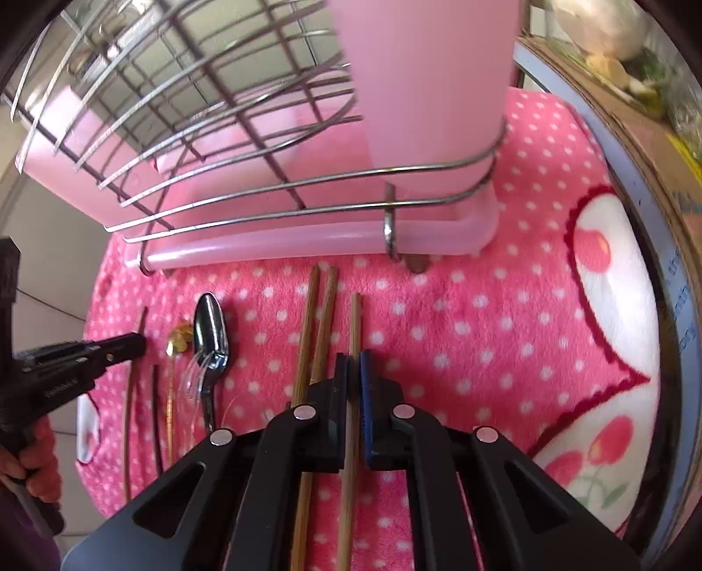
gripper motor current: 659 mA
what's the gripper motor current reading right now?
the gripper motor current is 659 mA.

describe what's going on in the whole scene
a black gripper is closed around a thin wooden stick above a pink cloth with white dots, with more sticks and a dark shiny spoon lying nearby. a metal wire rack with pink plastic parts stands at the back, and a hand holding another black gripper shows at the left edge.

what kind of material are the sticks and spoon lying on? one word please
cloth

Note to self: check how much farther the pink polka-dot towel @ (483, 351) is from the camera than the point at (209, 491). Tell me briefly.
Roughly 7.1 centimeters.

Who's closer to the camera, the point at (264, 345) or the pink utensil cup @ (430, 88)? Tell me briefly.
Should be the pink utensil cup @ (430, 88).

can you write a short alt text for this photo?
a black gripper holds a thin wooden stick over a pink dotted cloth beside a metal dish rack.

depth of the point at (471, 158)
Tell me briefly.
7.9 centimeters, roughly.

